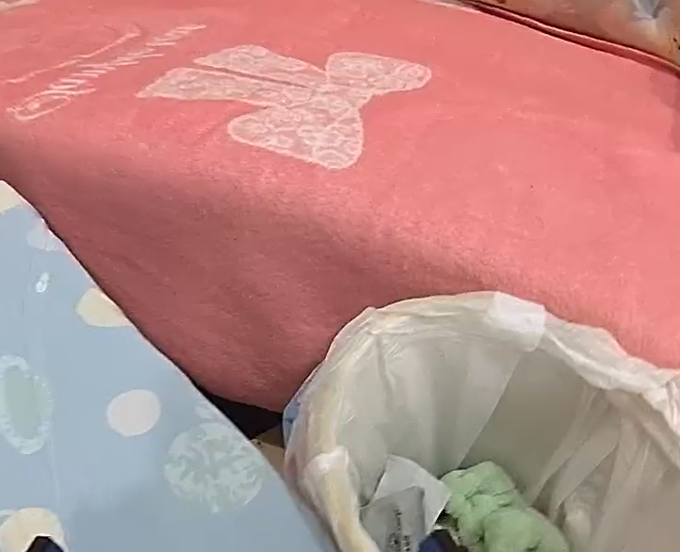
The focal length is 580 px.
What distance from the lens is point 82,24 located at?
68.8 centimetres

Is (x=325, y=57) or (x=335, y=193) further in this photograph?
(x=325, y=57)

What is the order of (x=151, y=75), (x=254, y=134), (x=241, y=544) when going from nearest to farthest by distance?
(x=241, y=544) < (x=254, y=134) < (x=151, y=75)

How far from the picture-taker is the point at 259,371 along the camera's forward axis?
48.9 centimetres

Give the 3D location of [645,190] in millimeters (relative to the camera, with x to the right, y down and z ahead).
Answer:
(290, -91, 492)

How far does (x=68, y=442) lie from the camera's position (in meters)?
0.269

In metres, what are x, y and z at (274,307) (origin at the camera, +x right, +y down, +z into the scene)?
(-0.051, 0.025, 0.452)

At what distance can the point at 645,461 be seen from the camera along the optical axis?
33.6cm

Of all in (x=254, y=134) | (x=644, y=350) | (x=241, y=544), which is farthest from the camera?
(x=254, y=134)

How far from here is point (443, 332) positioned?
14.46 inches

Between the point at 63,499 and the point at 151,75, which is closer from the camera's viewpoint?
the point at 63,499

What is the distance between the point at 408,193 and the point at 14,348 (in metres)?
0.286

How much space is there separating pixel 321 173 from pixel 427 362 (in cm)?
15.3

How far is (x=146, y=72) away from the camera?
21.36 inches

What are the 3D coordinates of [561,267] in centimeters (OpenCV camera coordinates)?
(15.3, -1.0, 38.1)

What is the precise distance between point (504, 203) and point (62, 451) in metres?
0.348

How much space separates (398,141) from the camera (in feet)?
1.565

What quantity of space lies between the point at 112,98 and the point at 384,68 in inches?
11.32

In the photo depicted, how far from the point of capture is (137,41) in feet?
2.054

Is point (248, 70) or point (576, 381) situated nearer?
point (576, 381)

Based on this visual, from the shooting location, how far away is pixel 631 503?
34.2 cm

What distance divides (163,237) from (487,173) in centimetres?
27.1

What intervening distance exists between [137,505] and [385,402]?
18.1 cm
